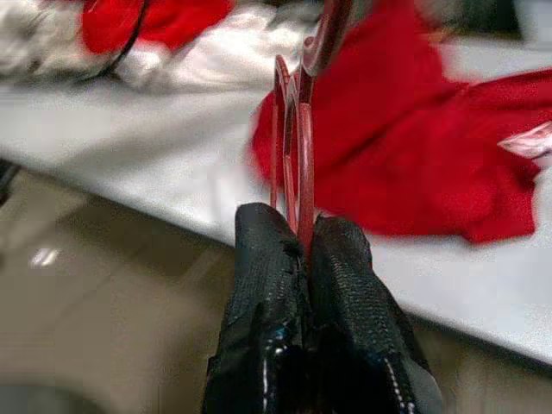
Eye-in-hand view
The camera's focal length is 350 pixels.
Could you figure out which of point (x=408, y=298) and point (x=314, y=61) is farther away? Use a full sentence.
Of point (x=408, y=298) and point (x=314, y=61), the one sitting further away is point (x=408, y=298).
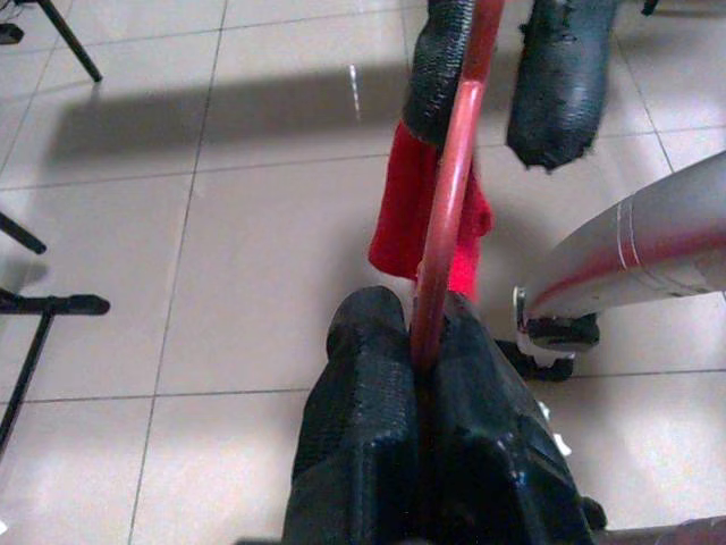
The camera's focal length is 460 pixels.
Could you figure out which of point (x=656, y=201) and point (x=543, y=119) is farther away? Use a full sentence.
Of point (x=656, y=201) and point (x=543, y=119), the one sitting further away is point (x=656, y=201).
